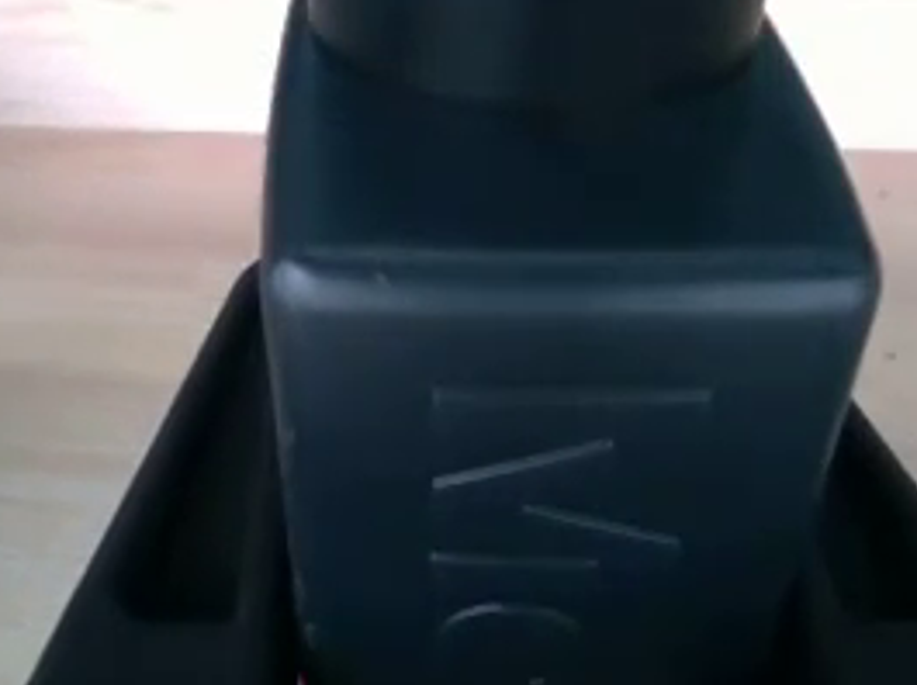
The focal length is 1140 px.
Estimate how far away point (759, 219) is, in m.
0.066
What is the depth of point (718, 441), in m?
0.069
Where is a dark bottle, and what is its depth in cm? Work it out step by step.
Location: (576, 268)
Endpoints: (264, 297), (873, 297)
Size in pixels = 873 - 264 = 609 px
True size ≈ 3.5 cm
Depth = focal length * true size / size in pixels = 1140 * 3.5 / 609 = 6.6 cm
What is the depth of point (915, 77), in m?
0.466
